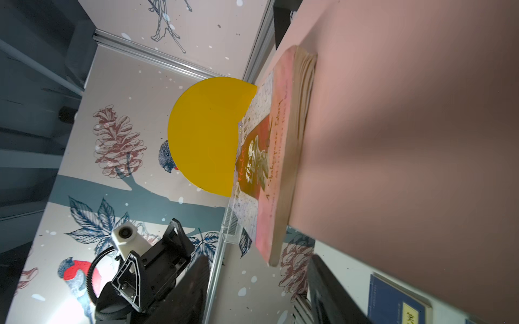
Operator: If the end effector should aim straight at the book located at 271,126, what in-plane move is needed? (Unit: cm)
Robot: right by 1.2 and up by 4.5
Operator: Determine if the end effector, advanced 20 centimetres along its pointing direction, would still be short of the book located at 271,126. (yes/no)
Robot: No.
